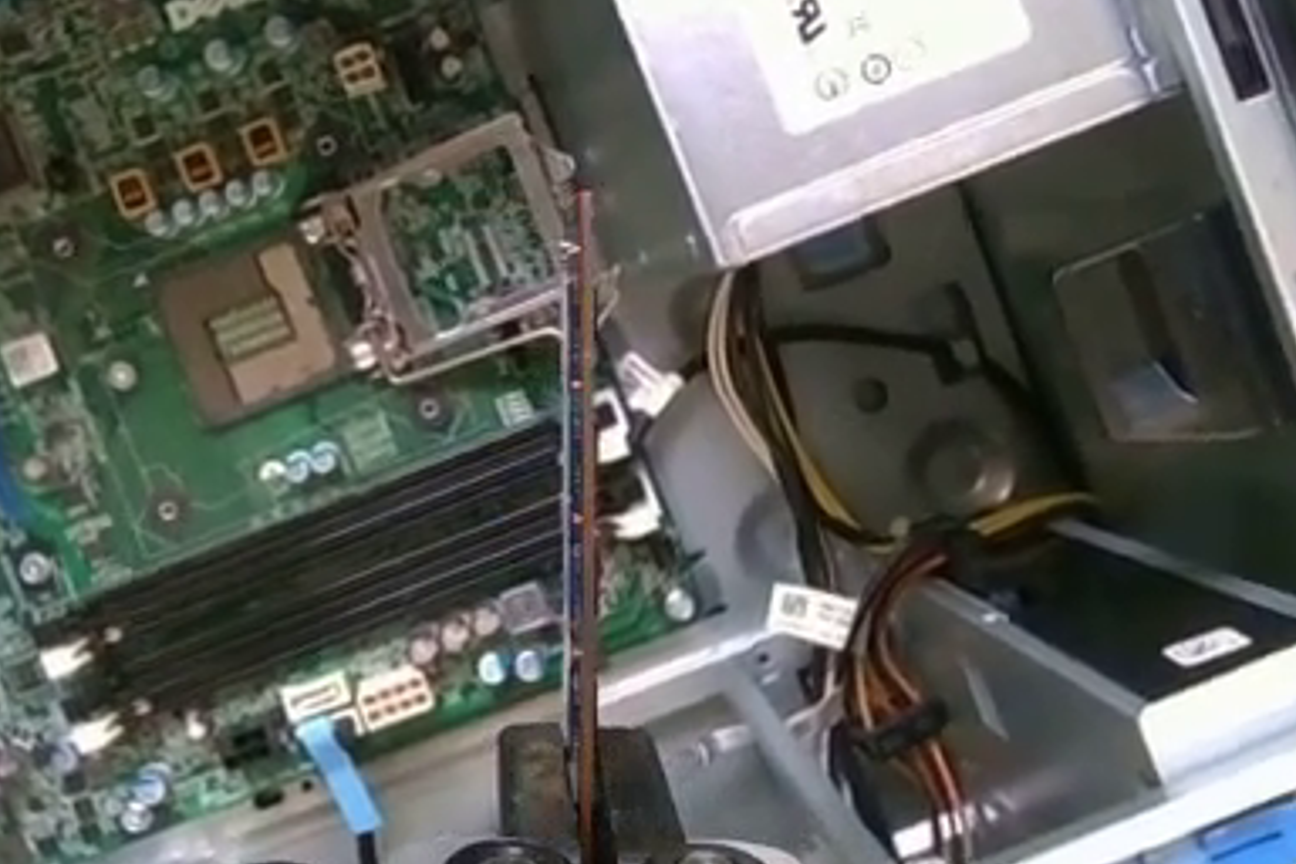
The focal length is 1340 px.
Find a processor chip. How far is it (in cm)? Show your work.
Location: (237, 312)
Opposite edges: (222, 258), (276, 403)
Size in the image = √((276 - 222)² + (403 - 258)²) = 155 px
Actual size ≈ 4.1 cm
Distance = focal length × actual size / size in the image = 1340 × 4.1 / 155 = 35.4 cm
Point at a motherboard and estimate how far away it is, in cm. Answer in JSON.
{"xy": [89, 308], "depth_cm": 35.5}
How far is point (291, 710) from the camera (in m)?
0.35
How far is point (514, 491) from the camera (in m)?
0.35
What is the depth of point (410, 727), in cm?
35.7
